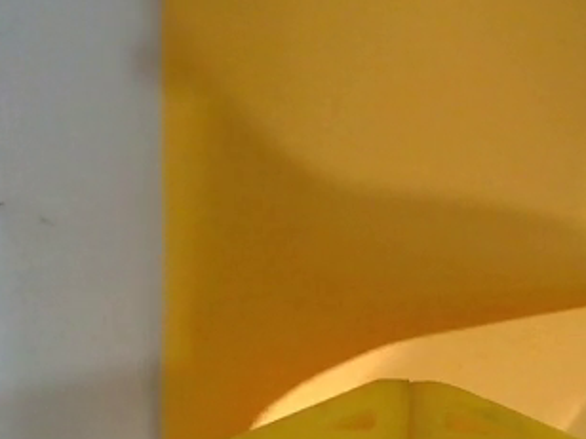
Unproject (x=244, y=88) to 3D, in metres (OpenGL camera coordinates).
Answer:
(-0.006, 0.017, -0.095)

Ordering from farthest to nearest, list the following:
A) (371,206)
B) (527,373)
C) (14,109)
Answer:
(527,373)
(371,206)
(14,109)

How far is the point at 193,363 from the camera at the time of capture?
0.10m

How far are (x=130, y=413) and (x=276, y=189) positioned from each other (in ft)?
0.11

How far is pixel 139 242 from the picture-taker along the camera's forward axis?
95 mm

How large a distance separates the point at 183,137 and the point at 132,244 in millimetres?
15

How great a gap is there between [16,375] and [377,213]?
5.0 centimetres

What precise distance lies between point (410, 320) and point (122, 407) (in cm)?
4.3

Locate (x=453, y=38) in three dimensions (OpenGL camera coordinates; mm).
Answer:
(23, 26, -104)

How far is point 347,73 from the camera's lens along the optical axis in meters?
0.10

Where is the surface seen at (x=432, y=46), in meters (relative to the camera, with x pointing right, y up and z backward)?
(0.020, 0.024, -0.103)

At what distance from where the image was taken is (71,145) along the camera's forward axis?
0.09 metres

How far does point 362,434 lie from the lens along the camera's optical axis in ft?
0.25

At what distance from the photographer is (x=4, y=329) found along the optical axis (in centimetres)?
9.2

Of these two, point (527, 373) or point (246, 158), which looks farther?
point (527, 373)

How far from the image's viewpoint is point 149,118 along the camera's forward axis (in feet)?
0.30

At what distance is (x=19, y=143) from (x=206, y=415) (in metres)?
0.04

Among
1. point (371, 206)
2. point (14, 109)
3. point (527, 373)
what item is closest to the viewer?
point (14, 109)

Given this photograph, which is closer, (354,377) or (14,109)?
(14,109)

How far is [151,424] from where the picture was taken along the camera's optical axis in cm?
10.3

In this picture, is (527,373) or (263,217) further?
(527,373)

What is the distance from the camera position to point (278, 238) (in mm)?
102

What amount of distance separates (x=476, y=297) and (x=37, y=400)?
0.07 metres
